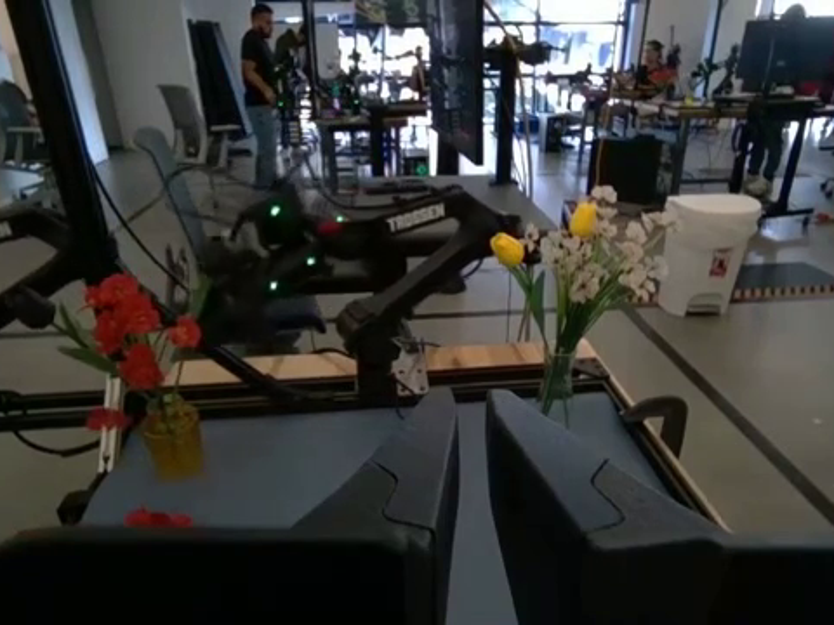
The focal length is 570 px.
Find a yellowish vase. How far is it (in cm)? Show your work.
Pixel: (169, 431)
Endpoints: (167, 405), (179, 479)
Span in pixels = sqrt((179 - 167)^2 + (479 - 405)^2) = 75 px
Real span ≈ 10.1 cm
Distance from the camera = focal length * real span / span in pixels = 570 * 10.1 / 75 = 76.8 cm
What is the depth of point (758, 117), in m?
3.919
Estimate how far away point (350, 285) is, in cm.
82.5
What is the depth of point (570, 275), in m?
0.663
